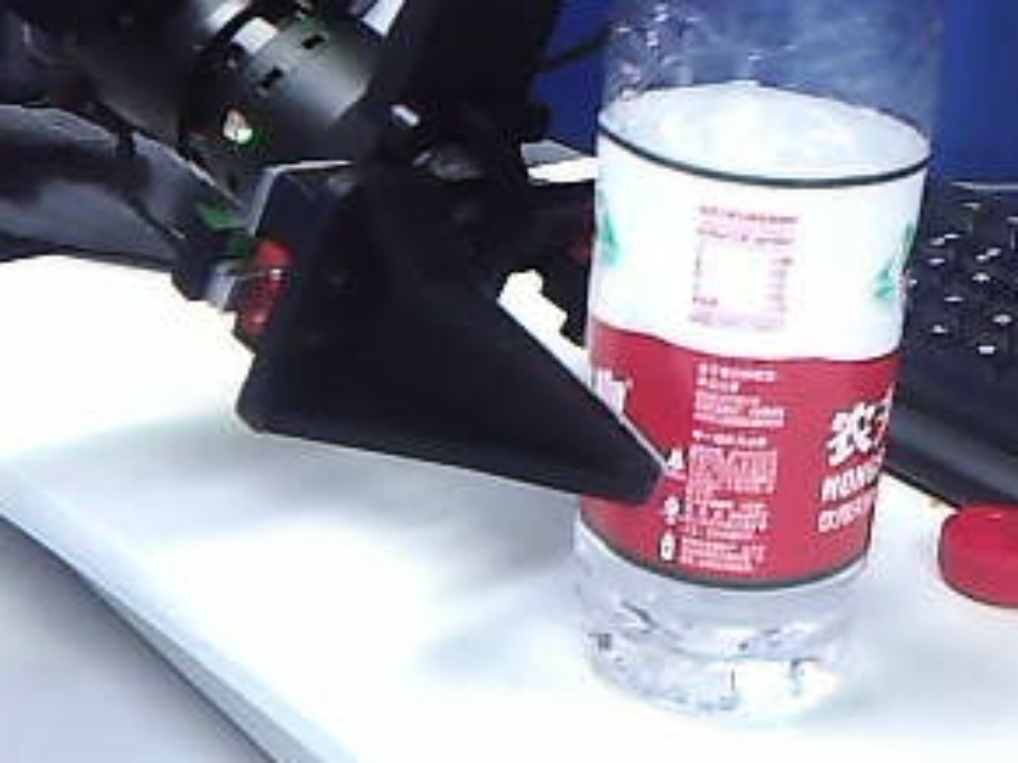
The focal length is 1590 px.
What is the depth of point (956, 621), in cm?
39.3
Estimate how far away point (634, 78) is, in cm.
30.7
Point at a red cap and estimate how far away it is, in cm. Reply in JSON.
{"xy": [1005, 554], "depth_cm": 40.5}
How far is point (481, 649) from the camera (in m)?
0.369
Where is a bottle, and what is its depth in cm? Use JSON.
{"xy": [771, 61], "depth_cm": 29.1}
